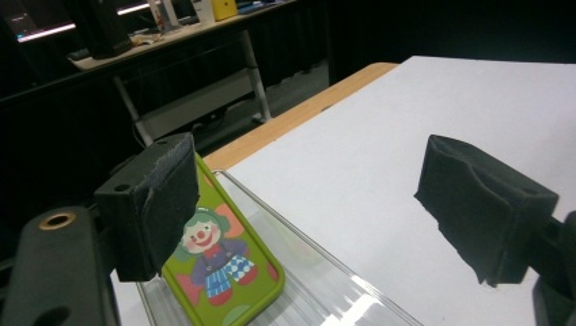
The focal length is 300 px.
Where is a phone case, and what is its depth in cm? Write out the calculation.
Location: (223, 272)
Edge pixels: (166, 281), (246, 220)
Span in the image = √((246 − 166)² + (281 − 220)²) = 101 px
Actual span ≈ 7.4 cm
Distance = focal length × actual span ÷ span in the image = 300 × 7.4 ÷ 101 = 22.0 cm
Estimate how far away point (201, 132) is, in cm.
207.6
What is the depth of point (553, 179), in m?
0.281
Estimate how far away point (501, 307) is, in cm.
20.0
